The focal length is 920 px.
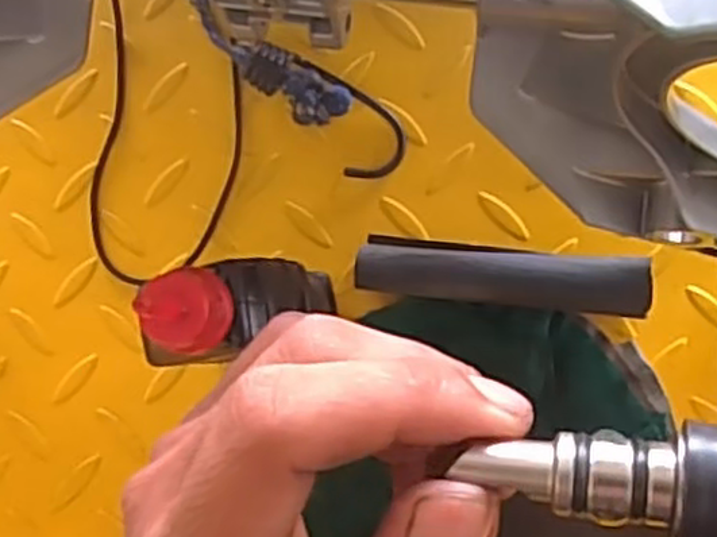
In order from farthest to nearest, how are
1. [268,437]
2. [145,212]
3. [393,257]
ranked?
1. [145,212]
2. [393,257]
3. [268,437]

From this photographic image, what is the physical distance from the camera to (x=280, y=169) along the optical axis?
39.6 cm

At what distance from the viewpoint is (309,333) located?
7.10 inches

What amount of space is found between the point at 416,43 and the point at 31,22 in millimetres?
155

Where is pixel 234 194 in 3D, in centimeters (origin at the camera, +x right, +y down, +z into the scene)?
(-5.4, -3.2, 39.9)

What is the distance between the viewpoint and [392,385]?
166 mm

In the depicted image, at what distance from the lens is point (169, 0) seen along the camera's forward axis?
411 mm

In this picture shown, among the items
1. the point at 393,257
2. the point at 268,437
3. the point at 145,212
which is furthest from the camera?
the point at 145,212

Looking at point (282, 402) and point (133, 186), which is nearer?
point (282, 402)

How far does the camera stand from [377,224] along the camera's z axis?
390mm

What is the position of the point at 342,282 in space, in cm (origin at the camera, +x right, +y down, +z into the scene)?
(-0.7, 0.6, 38.9)

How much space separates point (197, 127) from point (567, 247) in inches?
6.64

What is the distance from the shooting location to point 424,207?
1.275 feet

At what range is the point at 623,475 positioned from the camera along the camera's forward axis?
16.1cm

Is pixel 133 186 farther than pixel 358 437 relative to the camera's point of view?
Yes

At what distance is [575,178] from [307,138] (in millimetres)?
120

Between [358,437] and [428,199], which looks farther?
[428,199]

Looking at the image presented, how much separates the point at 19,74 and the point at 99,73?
0.165ft

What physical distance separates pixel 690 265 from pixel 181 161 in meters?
0.221

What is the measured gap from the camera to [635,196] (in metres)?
0.330

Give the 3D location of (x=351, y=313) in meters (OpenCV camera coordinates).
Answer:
(-0.003, 0.019, 0.386)

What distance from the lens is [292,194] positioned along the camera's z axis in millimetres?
395

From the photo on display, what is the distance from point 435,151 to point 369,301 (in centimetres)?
7.0
